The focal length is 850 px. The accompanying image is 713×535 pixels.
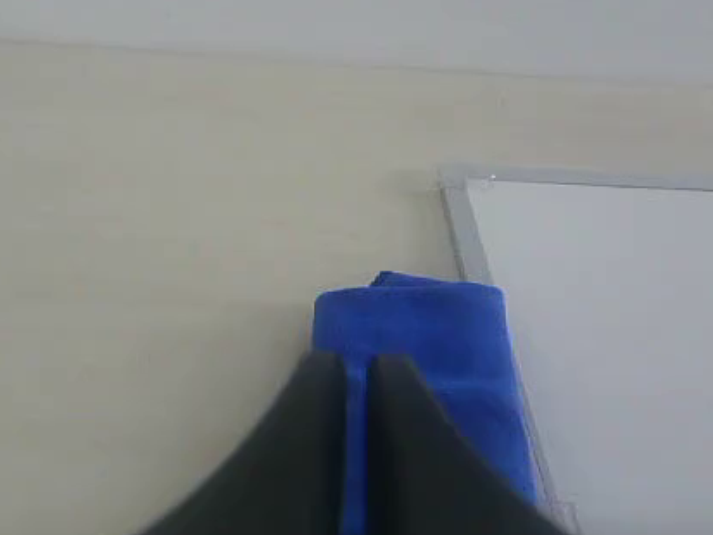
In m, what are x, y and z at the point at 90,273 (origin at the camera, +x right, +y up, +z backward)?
(-0.133, -0.003, -0.430)

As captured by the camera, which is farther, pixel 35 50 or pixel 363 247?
pixel 35 50

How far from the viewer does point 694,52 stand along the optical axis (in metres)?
0.65

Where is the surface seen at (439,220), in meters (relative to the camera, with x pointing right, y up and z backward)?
(0.048, 0.028, -0.489)

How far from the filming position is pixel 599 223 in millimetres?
497

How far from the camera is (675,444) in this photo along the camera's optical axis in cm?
36.7

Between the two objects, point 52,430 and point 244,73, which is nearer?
point 52,430

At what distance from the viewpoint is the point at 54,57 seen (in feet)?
2.03

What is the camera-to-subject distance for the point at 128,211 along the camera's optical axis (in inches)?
18.65

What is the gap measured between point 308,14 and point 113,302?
0.997 ft

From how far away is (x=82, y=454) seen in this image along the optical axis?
342 millimetres

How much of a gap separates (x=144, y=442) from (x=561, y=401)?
7.10 inches

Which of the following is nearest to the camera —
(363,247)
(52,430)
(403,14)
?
(52,430)

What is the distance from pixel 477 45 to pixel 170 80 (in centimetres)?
23.1

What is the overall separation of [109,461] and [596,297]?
251mm

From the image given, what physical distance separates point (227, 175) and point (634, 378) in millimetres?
260

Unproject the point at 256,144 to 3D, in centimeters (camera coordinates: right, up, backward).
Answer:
(-6.4, 8.0, -54.3)

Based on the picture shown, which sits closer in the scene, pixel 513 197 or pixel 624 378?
pixel 624 378

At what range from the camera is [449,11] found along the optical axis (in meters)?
0.62

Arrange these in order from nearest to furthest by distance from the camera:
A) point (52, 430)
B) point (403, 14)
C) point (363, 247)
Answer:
point (52, 430), point (363, 247), point (403, 14)

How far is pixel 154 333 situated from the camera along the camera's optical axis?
39.9 centimetres

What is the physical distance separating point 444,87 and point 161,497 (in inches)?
15.76

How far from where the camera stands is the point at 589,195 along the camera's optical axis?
521 millimetres
